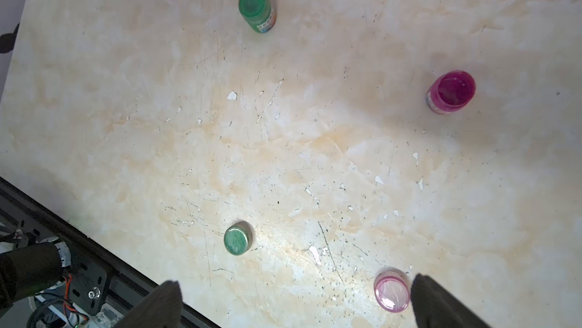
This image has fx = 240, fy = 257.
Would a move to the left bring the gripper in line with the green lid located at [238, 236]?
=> yes
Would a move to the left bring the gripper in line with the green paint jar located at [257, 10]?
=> yes
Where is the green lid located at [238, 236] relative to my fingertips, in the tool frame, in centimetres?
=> 7.0 left; 12.1 down; 15.3 forward
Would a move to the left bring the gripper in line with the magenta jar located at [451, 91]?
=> no
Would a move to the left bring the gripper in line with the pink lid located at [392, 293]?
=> no
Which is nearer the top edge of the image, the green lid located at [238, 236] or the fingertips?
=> the green lid located at [238, 236]
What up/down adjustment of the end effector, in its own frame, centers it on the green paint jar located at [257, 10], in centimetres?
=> 10.2 up
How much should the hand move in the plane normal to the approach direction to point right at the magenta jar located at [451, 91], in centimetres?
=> 14.0 right; 4.0 up
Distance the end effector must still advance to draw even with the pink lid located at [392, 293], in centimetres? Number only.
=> 9.6
